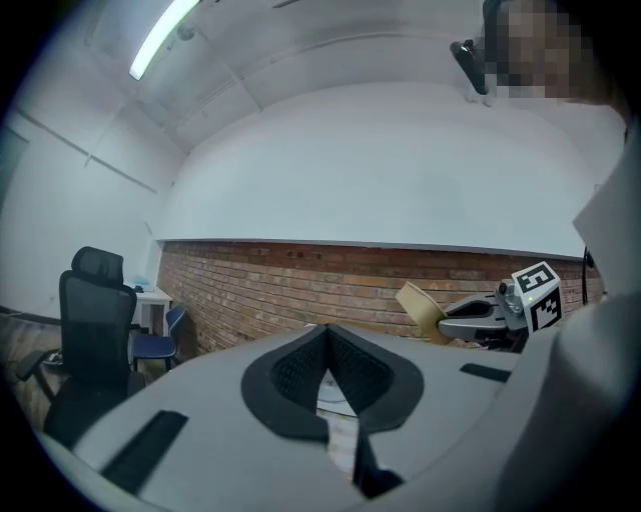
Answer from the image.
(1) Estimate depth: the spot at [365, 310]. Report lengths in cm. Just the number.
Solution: 72.9
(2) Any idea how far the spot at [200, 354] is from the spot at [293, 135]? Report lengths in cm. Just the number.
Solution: 203.0
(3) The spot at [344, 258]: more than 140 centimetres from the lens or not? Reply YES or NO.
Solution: NO
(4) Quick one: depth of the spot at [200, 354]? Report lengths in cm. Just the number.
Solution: 98.0
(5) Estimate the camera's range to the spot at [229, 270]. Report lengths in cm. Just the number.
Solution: 106.2
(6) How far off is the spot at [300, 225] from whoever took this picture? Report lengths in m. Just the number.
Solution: 0.788
